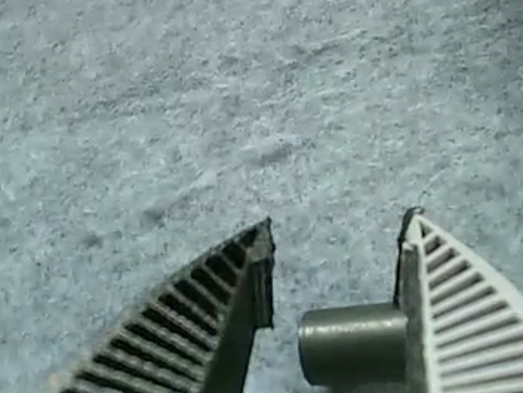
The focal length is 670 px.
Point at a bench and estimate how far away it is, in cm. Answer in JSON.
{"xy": [134, 3], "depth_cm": 24.7}
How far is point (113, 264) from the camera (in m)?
0.204
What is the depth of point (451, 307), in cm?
10.6
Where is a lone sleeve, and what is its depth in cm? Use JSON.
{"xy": [354, 344], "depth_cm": 15.1}
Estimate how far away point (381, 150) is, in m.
0.185
